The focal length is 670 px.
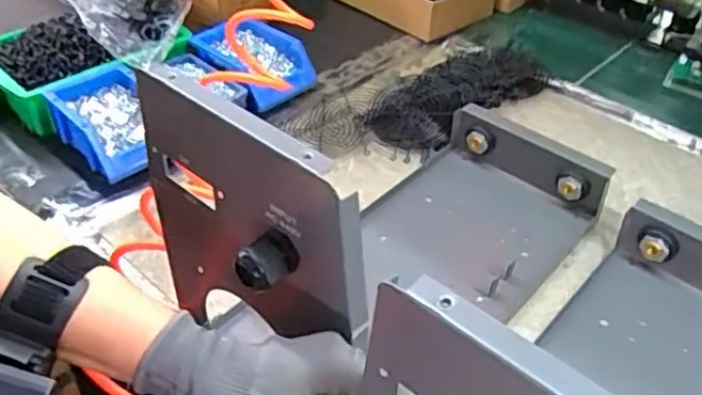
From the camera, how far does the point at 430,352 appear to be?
0.971 ft

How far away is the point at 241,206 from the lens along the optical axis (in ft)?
1.41

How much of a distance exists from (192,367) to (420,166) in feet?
1.69

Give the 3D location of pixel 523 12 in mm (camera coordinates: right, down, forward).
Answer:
(313, -334, 1183)

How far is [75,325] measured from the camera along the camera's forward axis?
1.242 ft

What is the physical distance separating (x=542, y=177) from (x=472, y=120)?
111 millimetres

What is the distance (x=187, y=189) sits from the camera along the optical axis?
46.9cm

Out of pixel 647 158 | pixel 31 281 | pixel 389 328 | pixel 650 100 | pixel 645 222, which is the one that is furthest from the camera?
pixel 650 100

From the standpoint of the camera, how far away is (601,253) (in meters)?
0.73

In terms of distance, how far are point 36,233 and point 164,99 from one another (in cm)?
10.7

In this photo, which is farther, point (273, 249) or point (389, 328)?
point (273, 249)

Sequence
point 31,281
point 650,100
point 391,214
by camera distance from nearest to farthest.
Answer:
1. point 31,281
2. point 391,214
3. point 650,100

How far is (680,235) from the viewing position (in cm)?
67.6

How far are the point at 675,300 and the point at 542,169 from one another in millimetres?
203

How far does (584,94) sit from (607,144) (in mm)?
127

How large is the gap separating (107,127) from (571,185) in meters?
0.56

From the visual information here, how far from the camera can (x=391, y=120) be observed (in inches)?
35.17

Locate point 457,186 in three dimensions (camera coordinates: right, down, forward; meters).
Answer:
(0.132, -0.015, 0.824)

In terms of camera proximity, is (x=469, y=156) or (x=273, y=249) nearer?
(x=273, y=249)

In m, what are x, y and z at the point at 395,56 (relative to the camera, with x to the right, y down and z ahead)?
(0.073, -0.230, 1.074)

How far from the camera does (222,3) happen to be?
0.99 metres

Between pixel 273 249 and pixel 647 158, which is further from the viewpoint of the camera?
pixel 647 158

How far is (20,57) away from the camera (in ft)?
2.94
